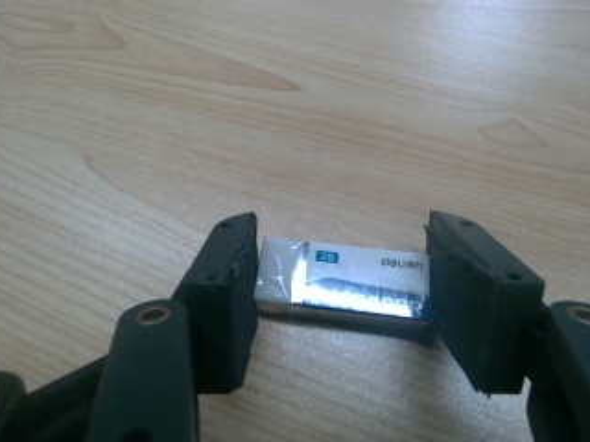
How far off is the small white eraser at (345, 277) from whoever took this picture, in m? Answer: Roughly 0.093 metres.
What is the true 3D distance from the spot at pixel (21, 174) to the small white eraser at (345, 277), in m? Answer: Roughly 0.112 metres.
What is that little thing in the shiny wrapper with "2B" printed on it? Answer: It is a deli brand eraser.
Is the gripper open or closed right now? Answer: It is closed on the item between its jaws, which keeps them apart.
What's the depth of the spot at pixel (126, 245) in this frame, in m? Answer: Roughly 0.119 metres.
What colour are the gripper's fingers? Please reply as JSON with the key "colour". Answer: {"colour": "black"}
